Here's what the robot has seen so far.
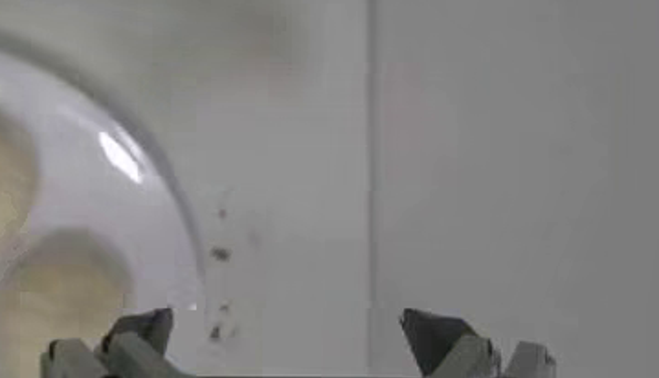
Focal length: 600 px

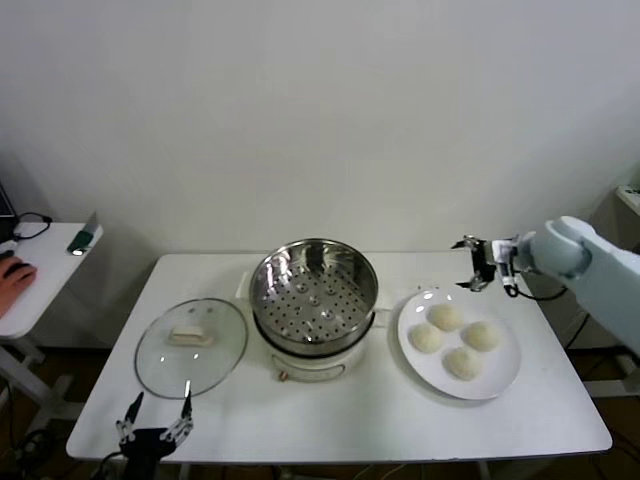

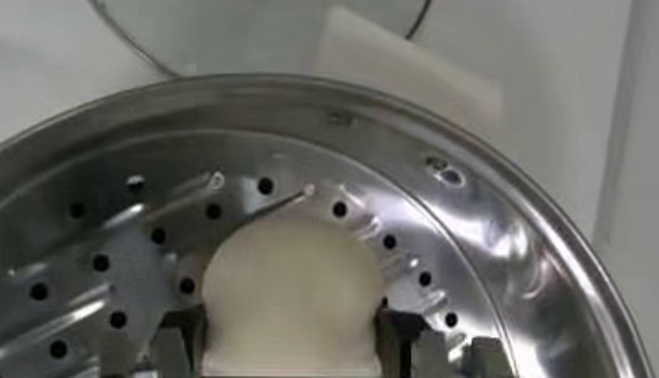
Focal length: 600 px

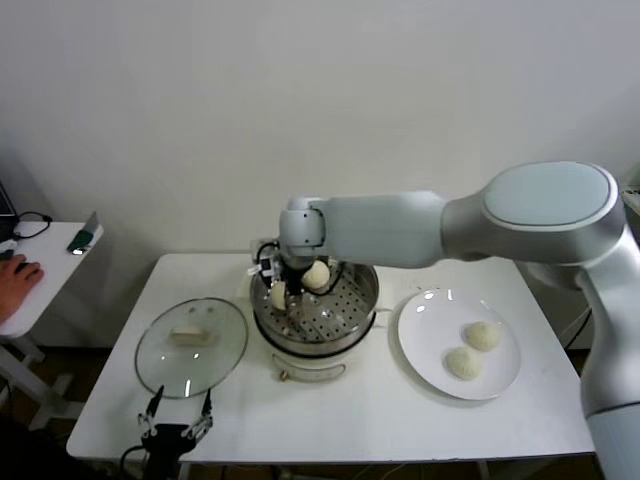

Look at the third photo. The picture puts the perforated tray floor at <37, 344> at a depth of 8.4 inches.
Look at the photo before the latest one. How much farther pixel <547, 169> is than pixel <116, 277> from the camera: 10.4 inches.
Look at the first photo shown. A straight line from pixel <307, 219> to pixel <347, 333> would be 3.8 inches long.
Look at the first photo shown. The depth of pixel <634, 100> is 15.5 inches.
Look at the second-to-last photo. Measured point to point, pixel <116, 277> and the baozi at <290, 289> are 2.8 inches apart.
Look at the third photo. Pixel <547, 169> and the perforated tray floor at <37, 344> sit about 15.9 inches from each other.
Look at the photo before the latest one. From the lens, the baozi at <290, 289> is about 8.4 inches away.
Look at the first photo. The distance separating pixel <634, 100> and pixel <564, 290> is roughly 5.1 inches.
